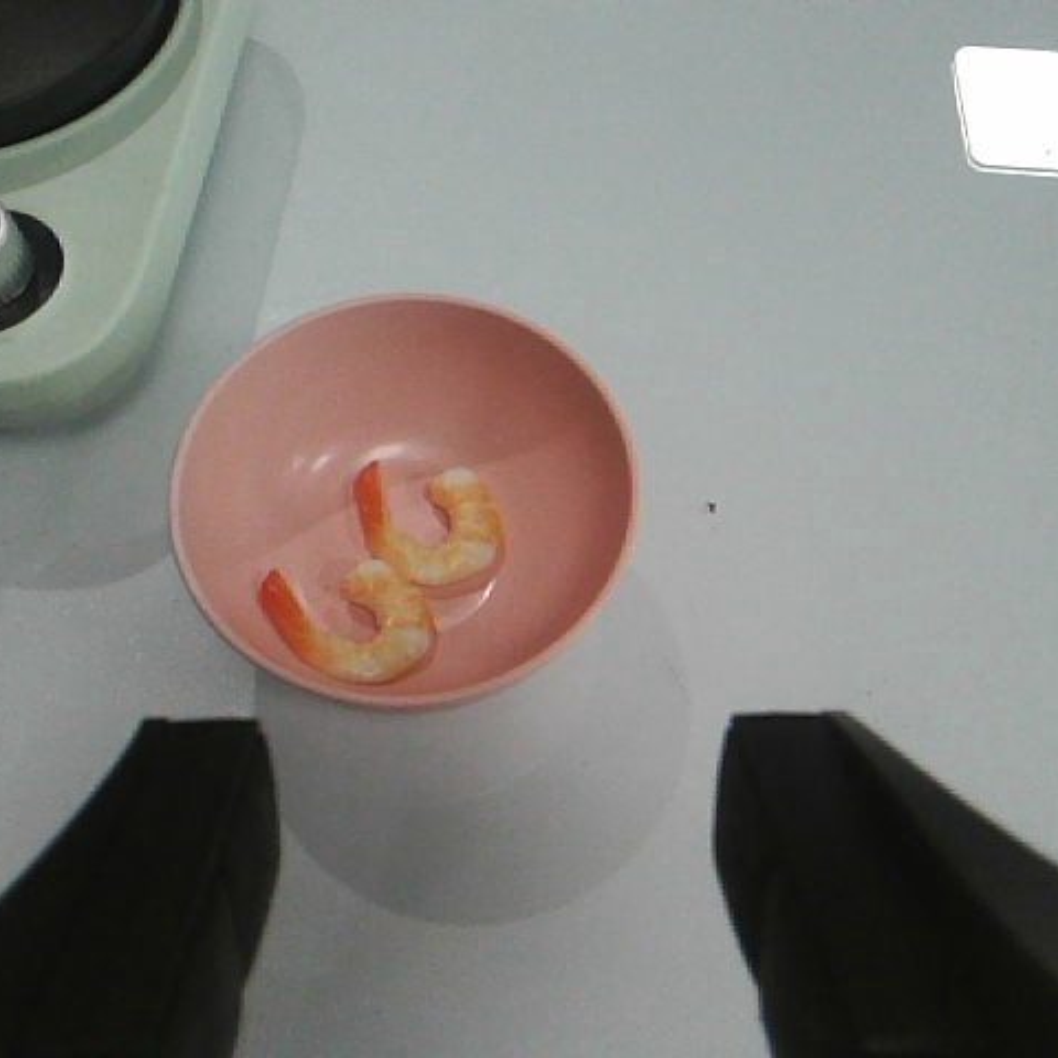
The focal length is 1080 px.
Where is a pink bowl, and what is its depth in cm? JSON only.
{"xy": [426, 384], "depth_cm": 35.6}
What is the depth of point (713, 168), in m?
0.45
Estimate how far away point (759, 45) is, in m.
0.48
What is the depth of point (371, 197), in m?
0.44
